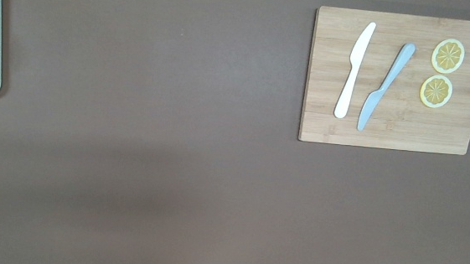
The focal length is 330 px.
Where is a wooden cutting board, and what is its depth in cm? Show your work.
Pixel: (401, 124)
Edge pixels: (384, 148), (397, 14)
Span in the image = √((397 − 384)² + (148 − 14)²) = 135 px
Real span ≈ 24.2 cm
Distance = focal length × real span / span in the image = 330 × 24.2 / 135 = 59.2 cm
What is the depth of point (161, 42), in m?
0.588
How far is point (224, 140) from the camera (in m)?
0.628
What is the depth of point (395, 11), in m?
0.583
